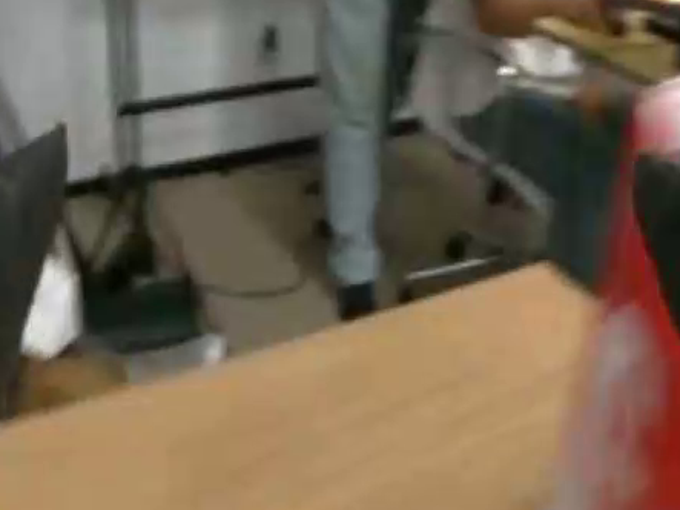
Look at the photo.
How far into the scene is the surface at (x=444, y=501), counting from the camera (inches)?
I'd say 22.5 in.
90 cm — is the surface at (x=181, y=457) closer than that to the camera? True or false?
True.
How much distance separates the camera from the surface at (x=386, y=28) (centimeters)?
224.7 cm.
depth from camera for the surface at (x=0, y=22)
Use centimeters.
It's 245.7 cm away.
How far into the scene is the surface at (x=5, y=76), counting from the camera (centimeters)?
Depth: 252.6 cm.
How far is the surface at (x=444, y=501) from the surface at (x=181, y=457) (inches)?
It's about 8.0 in.
